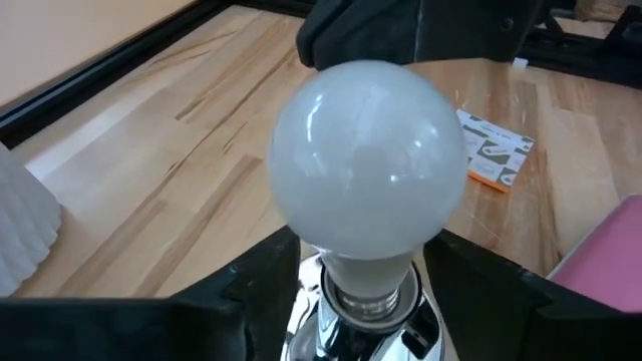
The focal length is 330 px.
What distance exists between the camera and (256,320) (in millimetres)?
62

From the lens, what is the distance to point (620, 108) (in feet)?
1.140

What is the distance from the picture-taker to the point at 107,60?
34.6 centimetres

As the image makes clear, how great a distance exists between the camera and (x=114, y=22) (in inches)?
17.78

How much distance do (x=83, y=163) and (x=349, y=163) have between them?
288 mm

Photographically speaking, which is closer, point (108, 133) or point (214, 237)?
point (214, 237)

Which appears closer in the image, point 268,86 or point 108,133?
point 108,133

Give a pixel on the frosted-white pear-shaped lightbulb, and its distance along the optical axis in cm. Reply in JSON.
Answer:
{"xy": [370, 174], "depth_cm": 6.6}

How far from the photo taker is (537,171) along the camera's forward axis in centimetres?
27.9

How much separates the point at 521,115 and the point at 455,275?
1.042 ft

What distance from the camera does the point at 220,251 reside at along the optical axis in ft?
0.720

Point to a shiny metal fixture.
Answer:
(351, 326)

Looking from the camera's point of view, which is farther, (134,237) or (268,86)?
(268,86)

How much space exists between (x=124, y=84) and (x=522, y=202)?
15.71 inches

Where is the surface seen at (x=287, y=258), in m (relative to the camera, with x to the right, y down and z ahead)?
(-0.009, 0.019, 0.084)

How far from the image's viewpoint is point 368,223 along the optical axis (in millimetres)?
68

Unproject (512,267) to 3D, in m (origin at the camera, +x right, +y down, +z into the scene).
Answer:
(0.042, 0.019, 0.072)

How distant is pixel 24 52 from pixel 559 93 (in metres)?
0.631

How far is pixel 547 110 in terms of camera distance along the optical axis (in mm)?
340
